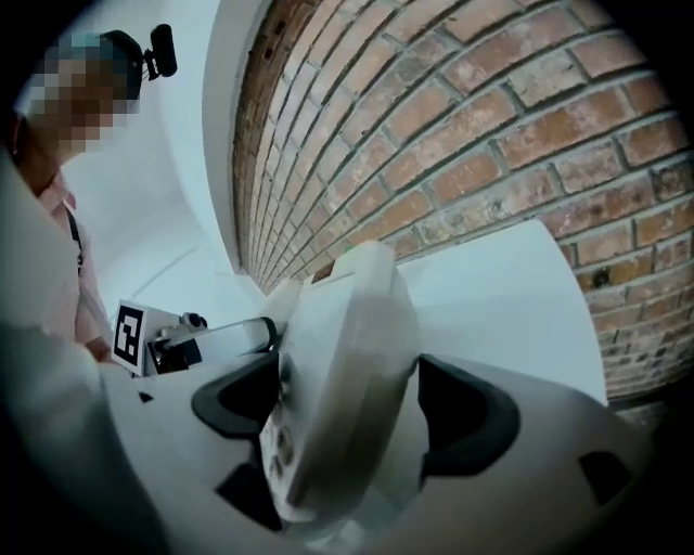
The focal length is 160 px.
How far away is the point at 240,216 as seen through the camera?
2.879 feet

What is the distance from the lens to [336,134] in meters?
0.259

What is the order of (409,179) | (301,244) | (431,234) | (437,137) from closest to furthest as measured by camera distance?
1. (437,137)
2. (409,179)
3. (431,234)
4. (301,244)

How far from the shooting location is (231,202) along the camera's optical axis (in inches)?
30.20

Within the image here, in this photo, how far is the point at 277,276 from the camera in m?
1.094

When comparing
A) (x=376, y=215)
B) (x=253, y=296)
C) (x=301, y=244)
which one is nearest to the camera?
(x=376, y=215)

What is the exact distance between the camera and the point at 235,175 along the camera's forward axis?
1.985 feet

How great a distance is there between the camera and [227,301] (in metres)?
1.945

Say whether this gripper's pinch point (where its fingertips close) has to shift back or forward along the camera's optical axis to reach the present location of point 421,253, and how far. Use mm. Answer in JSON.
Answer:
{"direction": "forward", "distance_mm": 200}

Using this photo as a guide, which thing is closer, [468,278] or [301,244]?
[468,278]

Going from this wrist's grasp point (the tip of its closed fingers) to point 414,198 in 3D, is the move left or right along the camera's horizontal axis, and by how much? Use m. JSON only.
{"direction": "right", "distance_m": 0.124}

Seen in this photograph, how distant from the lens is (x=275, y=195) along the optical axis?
0.509m

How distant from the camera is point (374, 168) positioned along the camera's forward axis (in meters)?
0.262

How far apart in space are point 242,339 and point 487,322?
8.06 inches

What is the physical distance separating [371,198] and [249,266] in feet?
5.471

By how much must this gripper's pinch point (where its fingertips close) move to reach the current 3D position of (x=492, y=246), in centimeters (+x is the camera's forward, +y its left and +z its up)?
(7.2, -20.8, 9.2)

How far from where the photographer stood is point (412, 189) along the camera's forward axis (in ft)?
0.803

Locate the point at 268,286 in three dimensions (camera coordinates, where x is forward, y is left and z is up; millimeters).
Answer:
(1510, 757, -115)

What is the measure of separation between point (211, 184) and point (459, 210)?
0.862m

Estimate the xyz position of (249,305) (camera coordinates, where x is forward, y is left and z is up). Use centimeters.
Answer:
(206.6, 133.1, -41.9)

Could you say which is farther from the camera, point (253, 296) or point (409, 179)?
point (253, 296)

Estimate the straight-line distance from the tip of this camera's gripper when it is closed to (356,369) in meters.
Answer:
0.057

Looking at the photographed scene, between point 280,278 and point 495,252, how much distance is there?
1.087m

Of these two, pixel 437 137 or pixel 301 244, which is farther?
pixel 301 244

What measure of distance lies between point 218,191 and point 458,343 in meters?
0.957

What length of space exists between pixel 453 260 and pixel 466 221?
67 millimetres

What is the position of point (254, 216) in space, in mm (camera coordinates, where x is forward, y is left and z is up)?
(731, 457, 293)
